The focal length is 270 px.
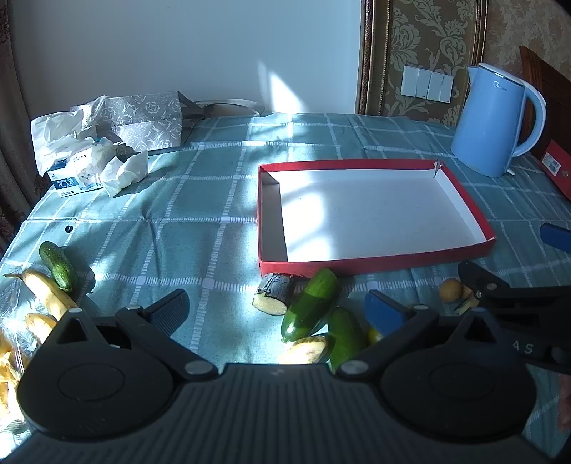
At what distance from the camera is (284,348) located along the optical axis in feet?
0.756

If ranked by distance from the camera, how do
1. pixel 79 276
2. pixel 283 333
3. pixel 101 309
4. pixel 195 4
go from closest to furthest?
pixel 283 333 < pixel 101 309 < pixel 79 276 < pixel 195 4

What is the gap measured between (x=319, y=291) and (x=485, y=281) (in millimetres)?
148

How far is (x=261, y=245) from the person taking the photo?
28.0cm

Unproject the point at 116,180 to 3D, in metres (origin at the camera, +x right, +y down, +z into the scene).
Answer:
(-0.264, -0.076, 0.377)

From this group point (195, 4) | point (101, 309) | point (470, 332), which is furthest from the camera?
point (195, 4)

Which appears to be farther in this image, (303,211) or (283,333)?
(303,211)

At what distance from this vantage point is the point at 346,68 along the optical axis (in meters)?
0.647

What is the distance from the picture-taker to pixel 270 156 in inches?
18.46

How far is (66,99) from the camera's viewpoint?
66.6cm

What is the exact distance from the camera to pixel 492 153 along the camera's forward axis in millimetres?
407

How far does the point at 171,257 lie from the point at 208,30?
649mm

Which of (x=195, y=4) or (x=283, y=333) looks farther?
(x=195, y=4)

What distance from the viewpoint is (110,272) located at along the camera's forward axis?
0.291 meters

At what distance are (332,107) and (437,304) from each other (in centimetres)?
66.9

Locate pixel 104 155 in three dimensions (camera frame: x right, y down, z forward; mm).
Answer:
(-334, -138, 424)

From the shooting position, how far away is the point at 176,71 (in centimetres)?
66.0

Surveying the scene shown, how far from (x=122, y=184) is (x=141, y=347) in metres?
0.422

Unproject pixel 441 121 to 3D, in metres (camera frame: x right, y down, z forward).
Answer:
(0.513, -0.329, 0.670)

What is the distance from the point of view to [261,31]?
58.8cm

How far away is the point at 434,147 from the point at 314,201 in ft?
1.159

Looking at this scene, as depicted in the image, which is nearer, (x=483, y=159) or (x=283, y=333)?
(x=283, y=333)

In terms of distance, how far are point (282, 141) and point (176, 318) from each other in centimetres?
44.8
